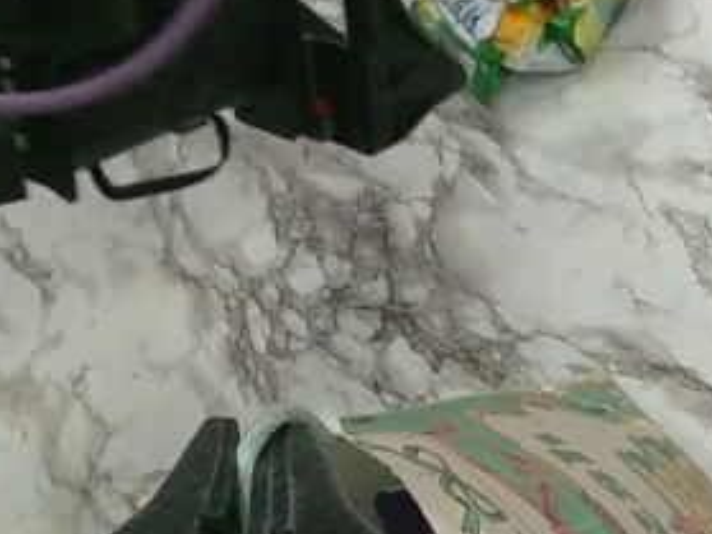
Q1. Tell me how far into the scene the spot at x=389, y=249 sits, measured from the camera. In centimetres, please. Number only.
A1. 60.2

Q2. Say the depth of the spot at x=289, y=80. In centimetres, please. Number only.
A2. 46.0

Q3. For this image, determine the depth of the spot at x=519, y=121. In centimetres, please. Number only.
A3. 63.7

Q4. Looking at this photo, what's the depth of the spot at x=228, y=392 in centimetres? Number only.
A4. 56.9

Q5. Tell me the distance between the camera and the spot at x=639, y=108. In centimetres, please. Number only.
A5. 62.2

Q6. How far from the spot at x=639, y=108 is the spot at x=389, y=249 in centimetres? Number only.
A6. 17.5

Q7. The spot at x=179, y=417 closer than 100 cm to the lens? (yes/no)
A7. Yes

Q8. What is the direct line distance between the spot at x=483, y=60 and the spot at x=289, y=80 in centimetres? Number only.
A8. 18.5

